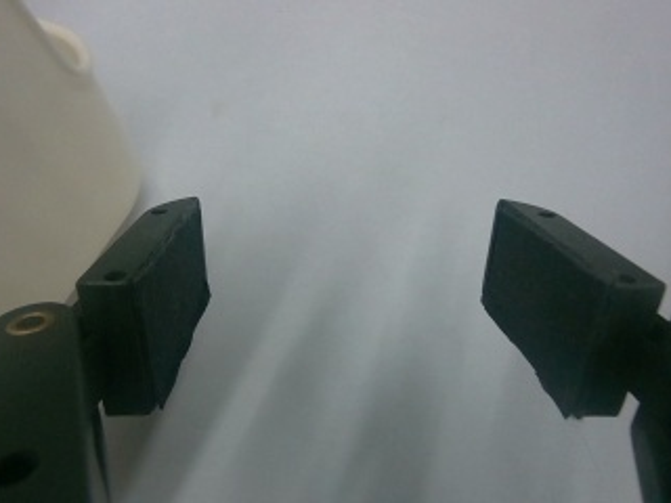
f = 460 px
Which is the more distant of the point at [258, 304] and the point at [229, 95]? The point at [229, 95].
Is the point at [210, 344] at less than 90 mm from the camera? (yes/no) No.
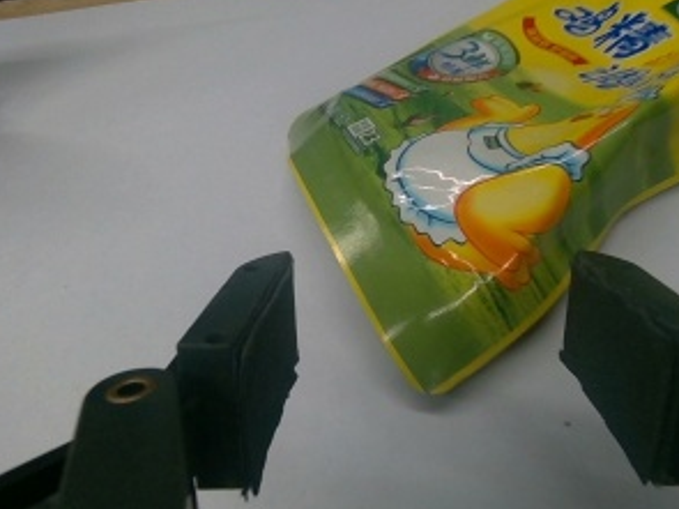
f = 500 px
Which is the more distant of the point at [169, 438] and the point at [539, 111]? The point at [539, 111].
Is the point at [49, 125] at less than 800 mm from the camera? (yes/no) Yes.
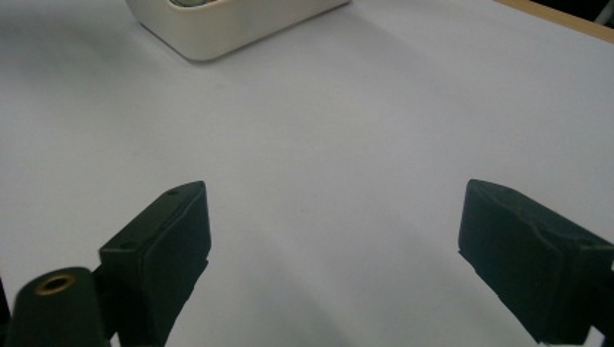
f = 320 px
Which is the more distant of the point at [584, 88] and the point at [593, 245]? The point at [584, 88].
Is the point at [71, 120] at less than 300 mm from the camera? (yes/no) Yes.
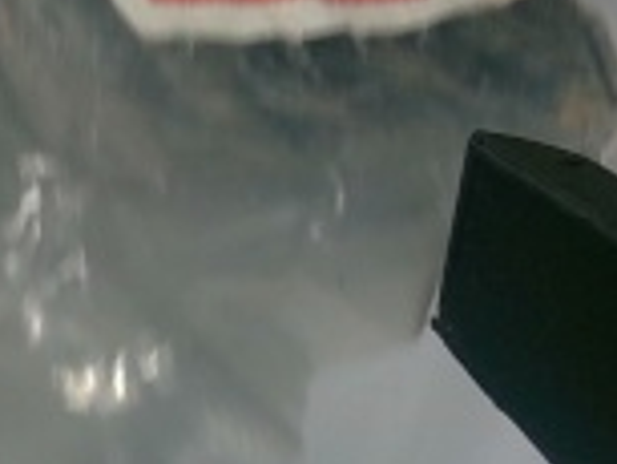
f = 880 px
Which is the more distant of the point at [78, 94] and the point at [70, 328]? The point at [78, 94].
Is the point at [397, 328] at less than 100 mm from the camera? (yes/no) No.
